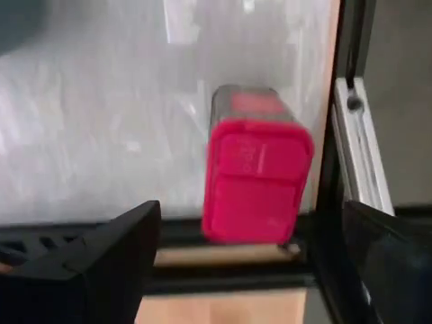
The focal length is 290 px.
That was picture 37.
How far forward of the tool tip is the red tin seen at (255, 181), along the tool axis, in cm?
3.6 cm
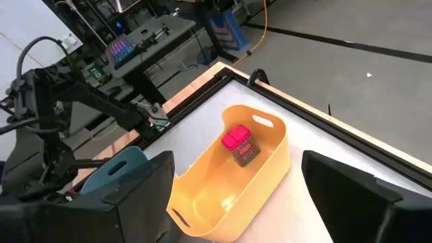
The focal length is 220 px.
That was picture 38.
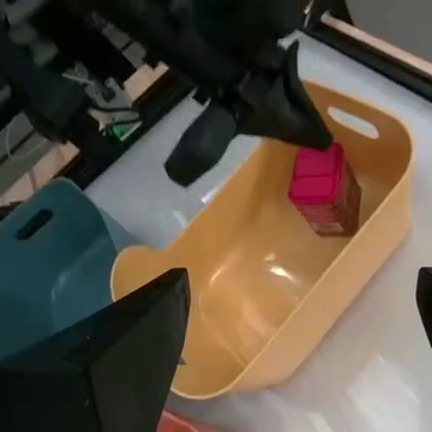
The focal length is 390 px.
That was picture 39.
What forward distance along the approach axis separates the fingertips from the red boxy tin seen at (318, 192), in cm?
24.8 cm
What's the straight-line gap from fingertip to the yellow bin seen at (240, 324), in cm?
33.2 cm
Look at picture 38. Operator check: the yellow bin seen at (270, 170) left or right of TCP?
Right
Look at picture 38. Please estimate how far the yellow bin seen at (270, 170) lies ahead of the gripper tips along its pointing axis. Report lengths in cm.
25.5 cm
